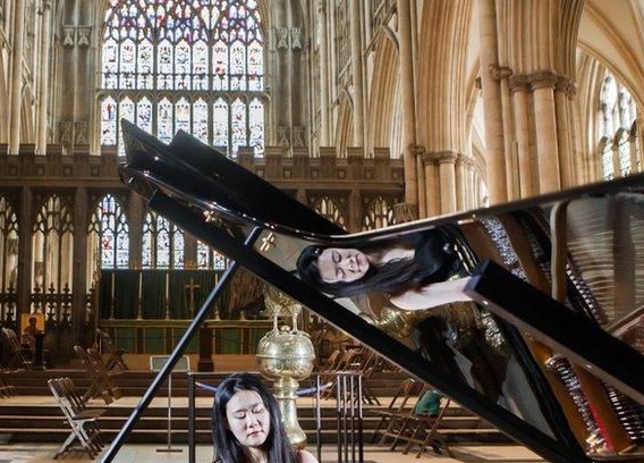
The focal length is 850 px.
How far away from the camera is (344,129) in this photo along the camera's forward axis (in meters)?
23.9

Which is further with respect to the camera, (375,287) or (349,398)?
(349,398)

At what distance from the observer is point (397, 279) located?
5.43 feet

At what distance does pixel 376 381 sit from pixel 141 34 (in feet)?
70.2

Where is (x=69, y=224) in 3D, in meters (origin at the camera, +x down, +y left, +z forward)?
(-0.15, 4.98, 16.57)

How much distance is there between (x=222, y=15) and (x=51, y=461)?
2562cm

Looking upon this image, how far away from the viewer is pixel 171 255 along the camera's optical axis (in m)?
16.5

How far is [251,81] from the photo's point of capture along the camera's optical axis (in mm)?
29645

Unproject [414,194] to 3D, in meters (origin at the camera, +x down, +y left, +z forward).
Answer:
(-0.73, -1.81, 16.91)

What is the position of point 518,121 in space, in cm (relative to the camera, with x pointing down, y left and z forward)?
(-150, -268, 1183)

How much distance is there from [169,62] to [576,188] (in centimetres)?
2972

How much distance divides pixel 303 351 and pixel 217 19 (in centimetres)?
2665

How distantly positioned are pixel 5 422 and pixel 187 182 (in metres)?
7.09

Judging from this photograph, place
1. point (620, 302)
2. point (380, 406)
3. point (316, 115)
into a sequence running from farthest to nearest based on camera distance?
1. point (316, 115)
2. point (380, 406)
3. point (620, 302)

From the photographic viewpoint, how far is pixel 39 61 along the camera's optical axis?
25.9 m

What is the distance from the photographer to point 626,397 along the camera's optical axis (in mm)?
1828

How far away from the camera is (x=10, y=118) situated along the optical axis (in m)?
20.9

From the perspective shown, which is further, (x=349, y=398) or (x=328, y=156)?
(x=328, y=156)

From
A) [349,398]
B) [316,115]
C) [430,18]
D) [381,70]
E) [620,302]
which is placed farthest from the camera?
[316,115]

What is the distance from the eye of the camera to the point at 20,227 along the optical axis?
16245mm

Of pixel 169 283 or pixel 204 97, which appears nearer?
pixel 169 283

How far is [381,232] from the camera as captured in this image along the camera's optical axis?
1.54 meters

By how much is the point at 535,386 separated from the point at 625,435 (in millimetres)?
207
